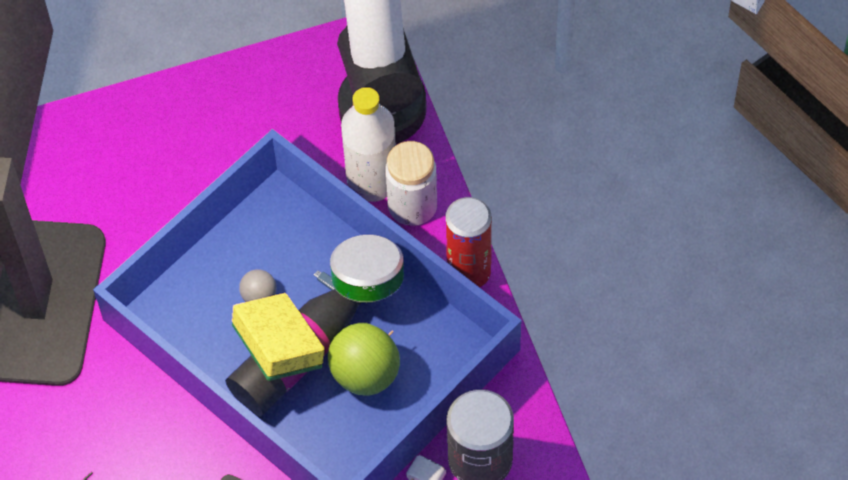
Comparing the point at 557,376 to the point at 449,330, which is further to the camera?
the point at 557,376

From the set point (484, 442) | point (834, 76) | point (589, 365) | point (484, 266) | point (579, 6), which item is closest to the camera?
point (484, 442)

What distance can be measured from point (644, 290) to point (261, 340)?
1.313m

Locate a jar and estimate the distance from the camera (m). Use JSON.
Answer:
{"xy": [411, 183], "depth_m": 2.567}

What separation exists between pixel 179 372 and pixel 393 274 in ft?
0.893

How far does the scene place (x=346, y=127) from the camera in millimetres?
2567

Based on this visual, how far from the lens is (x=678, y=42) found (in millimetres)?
3919

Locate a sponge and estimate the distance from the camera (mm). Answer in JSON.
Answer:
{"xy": [277, 337], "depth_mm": 2478}

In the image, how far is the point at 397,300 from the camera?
259.6cm

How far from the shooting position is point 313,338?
2484mm

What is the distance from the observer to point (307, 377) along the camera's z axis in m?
2.546

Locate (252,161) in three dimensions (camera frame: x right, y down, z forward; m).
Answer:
(-0.208, -0.095, 2.628)

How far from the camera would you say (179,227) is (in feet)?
8.474

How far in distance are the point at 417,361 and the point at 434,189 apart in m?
0.212

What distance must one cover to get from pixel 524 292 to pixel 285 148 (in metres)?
1.108

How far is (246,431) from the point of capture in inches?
97.52

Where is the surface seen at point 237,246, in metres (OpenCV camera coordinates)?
(-0.227, 0.008, 2.639)

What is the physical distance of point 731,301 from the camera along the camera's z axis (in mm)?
3645

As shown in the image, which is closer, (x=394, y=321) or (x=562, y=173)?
(x=394, y=321)
